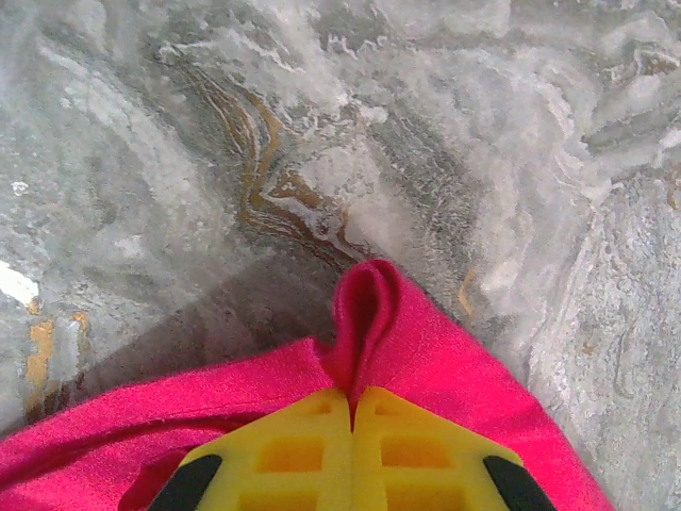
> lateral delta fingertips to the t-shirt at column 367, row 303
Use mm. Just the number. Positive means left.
-5
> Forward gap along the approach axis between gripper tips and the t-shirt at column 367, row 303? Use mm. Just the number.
37
